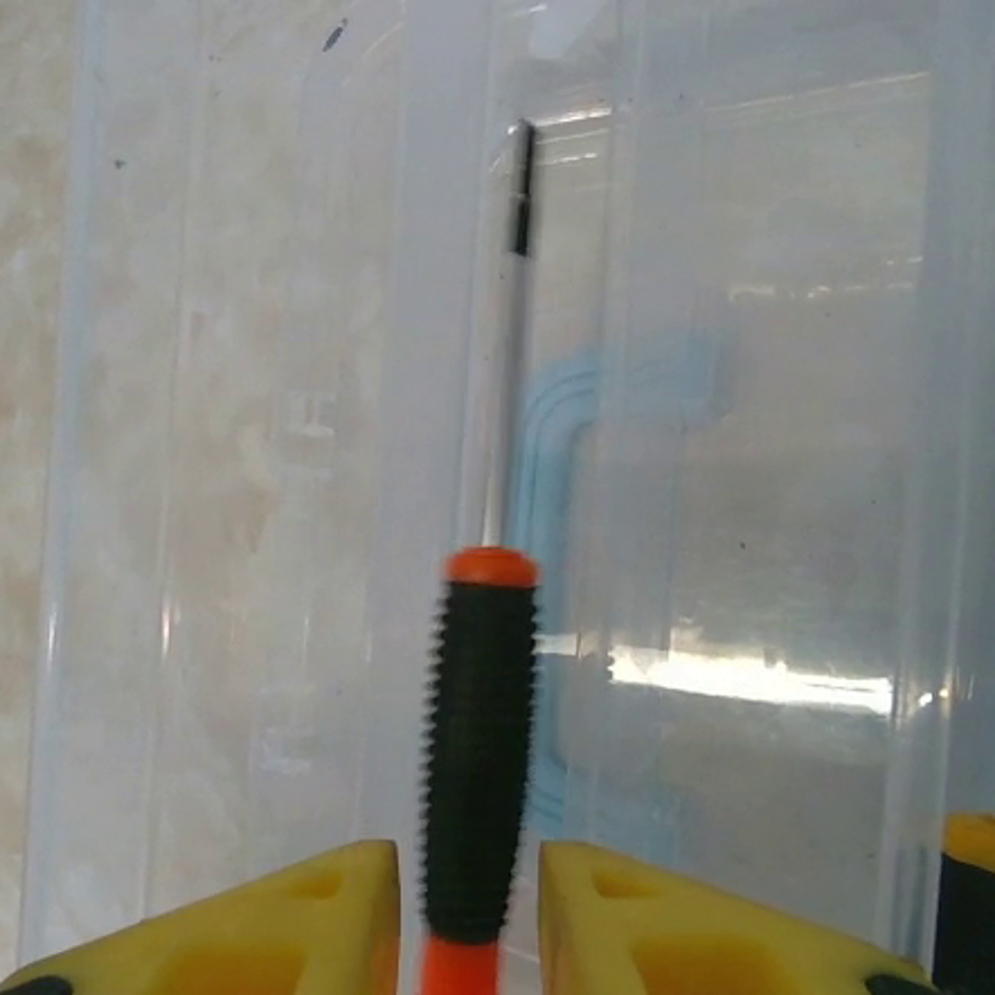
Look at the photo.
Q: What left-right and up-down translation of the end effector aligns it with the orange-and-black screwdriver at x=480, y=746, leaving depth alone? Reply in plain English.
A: Just 0.001 metres to the right and 0.004 metres up.
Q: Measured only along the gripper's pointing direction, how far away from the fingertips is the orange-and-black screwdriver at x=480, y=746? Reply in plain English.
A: About 0.018 metres.
